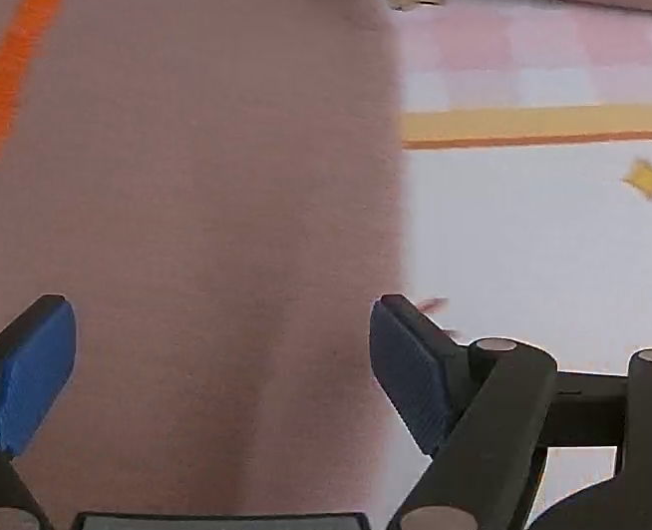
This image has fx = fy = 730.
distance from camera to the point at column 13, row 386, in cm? I'd say 9.5cm.
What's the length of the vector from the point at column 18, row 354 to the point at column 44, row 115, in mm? Roughly 146mm in a straight line.
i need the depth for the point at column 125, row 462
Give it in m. I'd estimate 0.169m.
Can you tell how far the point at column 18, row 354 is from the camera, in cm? Close to 9.9cm.
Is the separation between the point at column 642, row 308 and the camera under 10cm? Nope.
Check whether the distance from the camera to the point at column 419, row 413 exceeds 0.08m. Yep.
